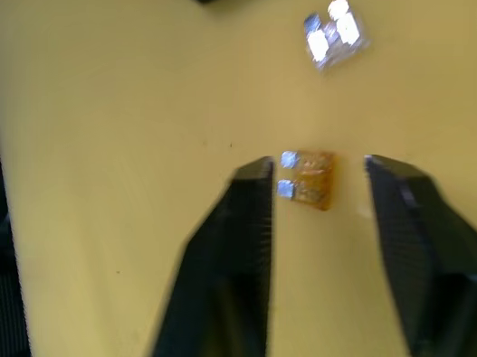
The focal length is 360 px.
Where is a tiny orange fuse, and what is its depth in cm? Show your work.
Pixel: (312, 179)
Edge pixels: (302, 202), (309, 151)
Size in pixels = sqrt((309 - 302)^2 + (202 - 151)^2) = 51 px
Actual size ≈ 1.6 cm
Depth = focal length * actual size / size in pixels = 360 * 1.6 / 51 = 11.3 cm
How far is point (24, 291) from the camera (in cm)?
17.9
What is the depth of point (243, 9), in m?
0.133
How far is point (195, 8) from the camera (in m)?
0.142
